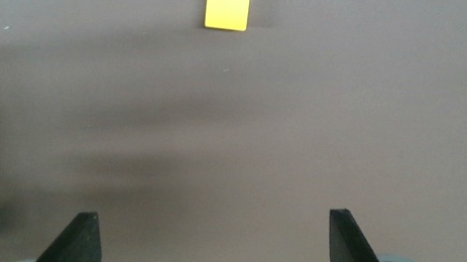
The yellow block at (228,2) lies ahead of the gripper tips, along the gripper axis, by 32.7 cm.
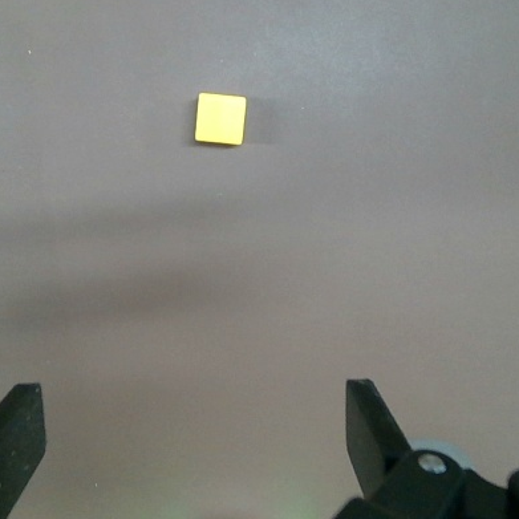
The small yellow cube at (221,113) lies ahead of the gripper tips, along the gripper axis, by 40.7 cm.
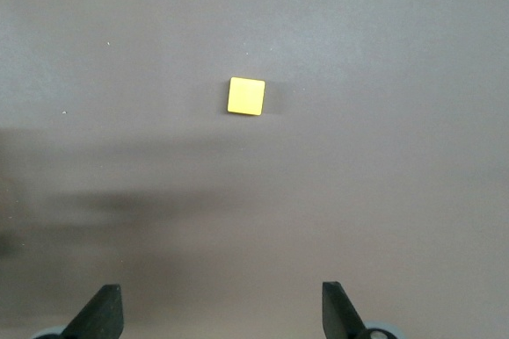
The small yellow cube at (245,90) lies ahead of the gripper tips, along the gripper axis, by 36.4 cm.
